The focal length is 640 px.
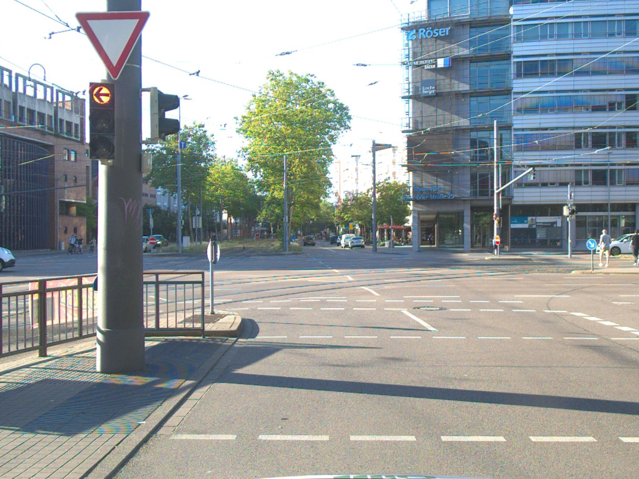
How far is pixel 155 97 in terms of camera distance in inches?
293

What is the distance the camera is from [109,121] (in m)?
7.19

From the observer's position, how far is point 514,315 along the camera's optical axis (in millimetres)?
12704

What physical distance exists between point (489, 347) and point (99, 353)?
5.35m

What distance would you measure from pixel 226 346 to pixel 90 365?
6.23 feet

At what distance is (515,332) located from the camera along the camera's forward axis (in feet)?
34.8

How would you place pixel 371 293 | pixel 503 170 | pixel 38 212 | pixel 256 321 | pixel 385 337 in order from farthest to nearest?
pixel 38 212, pixel 503 170, pixel 371 293, pixel 256 321, pixel 385 337

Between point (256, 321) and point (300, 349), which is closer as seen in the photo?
point (300, 349)

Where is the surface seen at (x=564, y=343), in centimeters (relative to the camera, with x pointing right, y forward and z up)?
(367, 950, -149)

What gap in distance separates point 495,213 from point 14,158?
5121 cm

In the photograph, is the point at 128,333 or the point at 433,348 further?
the point at 433,348

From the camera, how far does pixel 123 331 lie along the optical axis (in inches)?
291

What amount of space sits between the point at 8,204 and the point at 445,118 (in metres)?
46.8

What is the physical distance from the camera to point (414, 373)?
735 centimetres

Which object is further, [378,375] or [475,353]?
[475,353]

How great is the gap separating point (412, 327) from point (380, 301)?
183 inches

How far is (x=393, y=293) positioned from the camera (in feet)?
58.3

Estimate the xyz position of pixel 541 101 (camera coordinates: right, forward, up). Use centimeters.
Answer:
(2069, 5912, 1224)

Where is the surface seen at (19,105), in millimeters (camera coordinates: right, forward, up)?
(-35292, 77785, 15135)

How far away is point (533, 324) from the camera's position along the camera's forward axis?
11.6 m

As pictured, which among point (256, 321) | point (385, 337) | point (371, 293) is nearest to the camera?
point (385, 337)

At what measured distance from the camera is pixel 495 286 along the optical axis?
19.5 m

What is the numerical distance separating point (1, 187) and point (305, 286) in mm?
50723
